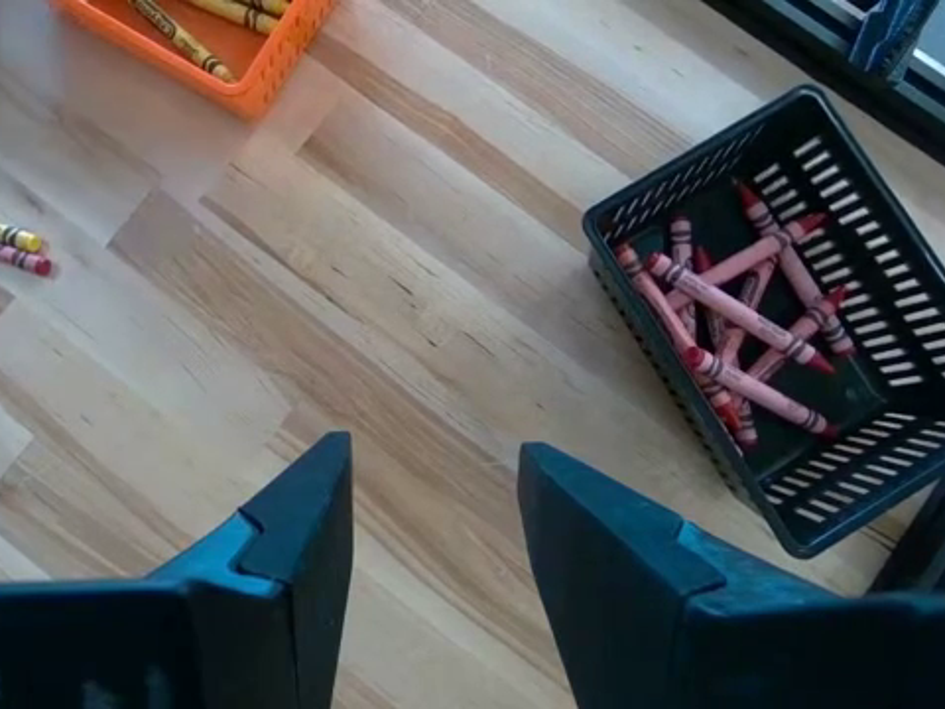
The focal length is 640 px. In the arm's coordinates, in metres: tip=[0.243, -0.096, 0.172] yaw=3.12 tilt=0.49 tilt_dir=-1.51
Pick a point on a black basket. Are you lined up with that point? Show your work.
Black basket: pixel (790, 322)
Going straight down, the gripper lands at: (431, 447)
Error right in the picture ~ 0.165 m
Error up in the picture ~ 0.058 m
Picture right, in the arm's axes = (cos(yaw), sin(yaw)) = (cos(3.12), sin(3.12)) = (-1.000, 0.022)
Picture up, in the arm's axes = (-sin(yaw), cos(yaw)) = (-0.022, -1.000)
Move = error right * picture right + error up * picture up = 0.165 * (-1.000, 0.022) + 0.058 * (-0.022, -1.000) = (-0.166, -0.054) m
Goal = tip + move = (0.243, -0.096) + (-0.166, -0.054) = (0.077, -0.150) m
Distance to move = sqrt((-0.166)**2 + (-0.054)**2) = 0.175 m
Lined up (within 0.02 m)? 0.175 >= 0.02, so no
